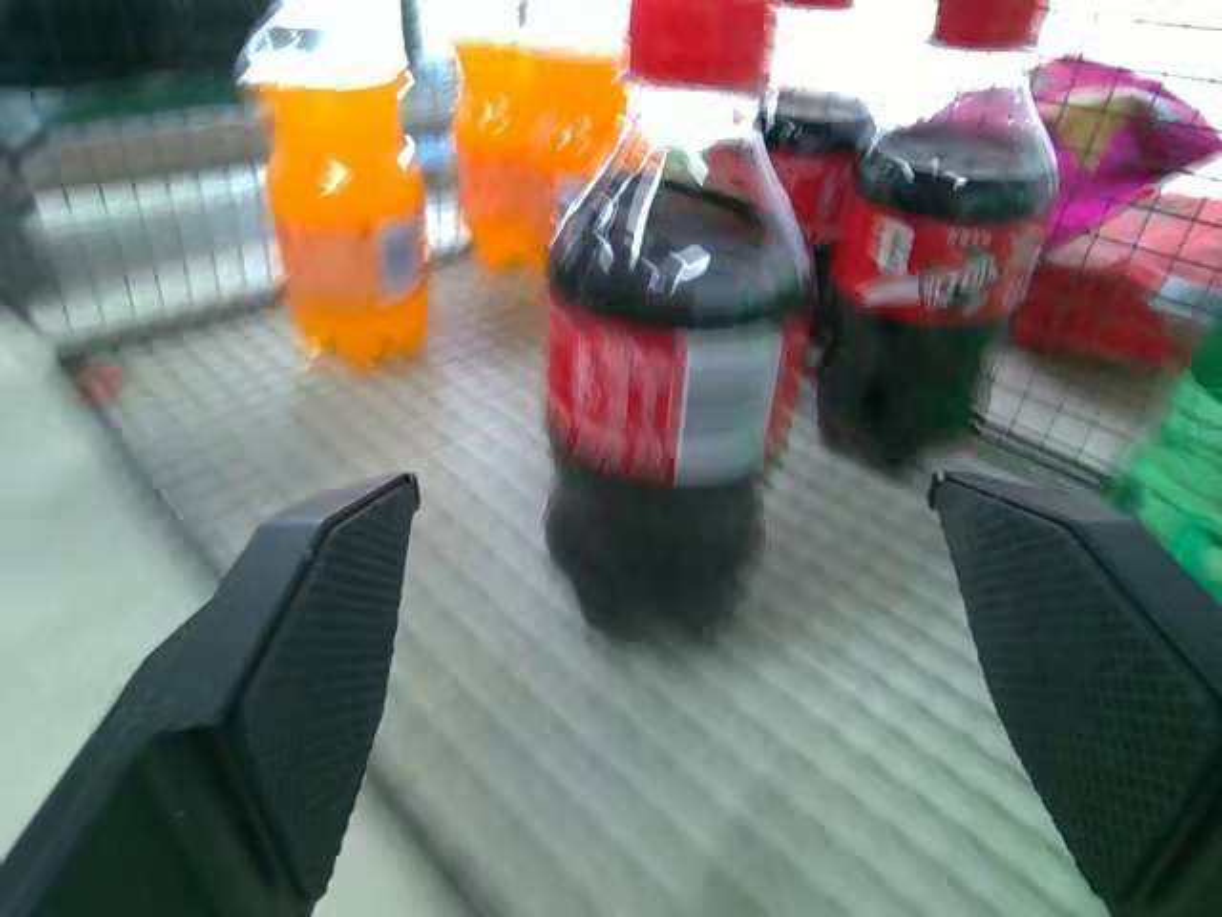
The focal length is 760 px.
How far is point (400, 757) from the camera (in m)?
0.19
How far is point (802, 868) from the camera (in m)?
0.17
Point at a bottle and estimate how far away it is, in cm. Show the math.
Pixel: (680, 266)
Edges: (550, 313), (805, 316)
Size in the image = sqrt((805 - 550)^2 + (316 - 313)^2) = 255 px
Actual size ≈ 6.1 cm
Depth = focal length * actual size / size in the image = 760 * 6.1 / 255 = 18.2 cm
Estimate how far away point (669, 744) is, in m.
0.20
